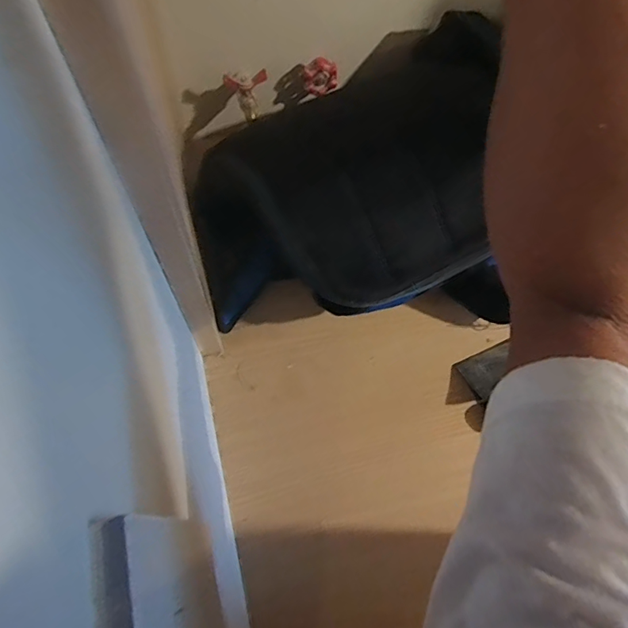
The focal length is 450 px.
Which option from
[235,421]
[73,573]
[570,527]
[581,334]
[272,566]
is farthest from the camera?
[235,421]

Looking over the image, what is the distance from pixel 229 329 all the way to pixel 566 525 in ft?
1.30

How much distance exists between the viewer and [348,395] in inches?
20.17

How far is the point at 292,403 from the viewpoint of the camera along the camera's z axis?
1.640 ft

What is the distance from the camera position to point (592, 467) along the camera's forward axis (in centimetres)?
15.9

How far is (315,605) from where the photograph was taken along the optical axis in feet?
1.36

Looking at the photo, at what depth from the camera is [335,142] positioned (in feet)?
1.79

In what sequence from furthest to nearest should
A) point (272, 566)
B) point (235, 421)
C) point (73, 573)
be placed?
point (235, 421), point (272, 566), point (73, 573)

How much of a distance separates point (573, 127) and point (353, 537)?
0.41m

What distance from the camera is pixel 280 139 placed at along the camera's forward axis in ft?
1.73

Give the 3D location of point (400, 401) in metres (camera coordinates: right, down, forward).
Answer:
(0.097, 0.098, 0.511)

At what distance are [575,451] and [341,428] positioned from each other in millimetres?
346

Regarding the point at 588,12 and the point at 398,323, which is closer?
the point at 588,12

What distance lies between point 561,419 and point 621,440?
0.064 ft

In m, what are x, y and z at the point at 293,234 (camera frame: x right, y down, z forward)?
(-0.018, -0.069, 0.395)

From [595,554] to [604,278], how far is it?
0.10 meters

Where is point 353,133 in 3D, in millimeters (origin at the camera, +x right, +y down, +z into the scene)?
(48, -217, 548)

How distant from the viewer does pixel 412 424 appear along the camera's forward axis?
1.644 ft

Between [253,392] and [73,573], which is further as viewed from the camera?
[253,392]

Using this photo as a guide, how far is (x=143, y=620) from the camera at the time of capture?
0.362 feet

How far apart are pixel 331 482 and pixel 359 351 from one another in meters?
0.15

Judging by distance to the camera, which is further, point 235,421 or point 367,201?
point 367,201

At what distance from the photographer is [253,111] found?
1.875 feet
